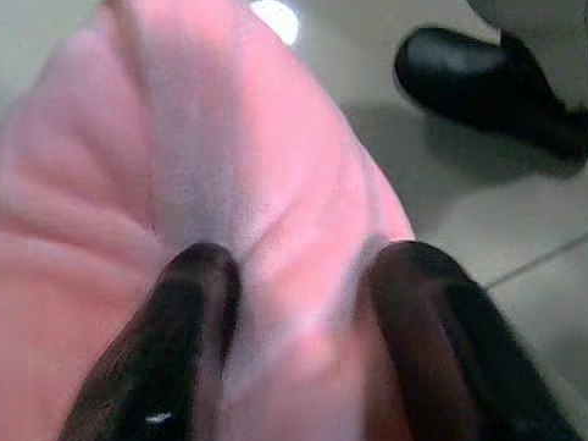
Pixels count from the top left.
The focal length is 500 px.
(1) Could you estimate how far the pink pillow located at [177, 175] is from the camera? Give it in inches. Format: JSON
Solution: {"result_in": 4.2}
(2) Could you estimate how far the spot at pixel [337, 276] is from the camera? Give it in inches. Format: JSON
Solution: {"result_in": 3.9}
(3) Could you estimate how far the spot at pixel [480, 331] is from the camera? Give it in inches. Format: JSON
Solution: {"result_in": 2.6}
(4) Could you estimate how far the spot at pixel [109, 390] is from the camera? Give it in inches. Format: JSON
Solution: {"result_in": 2.4}
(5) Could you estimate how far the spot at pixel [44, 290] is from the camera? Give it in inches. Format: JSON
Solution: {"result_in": 4.1}
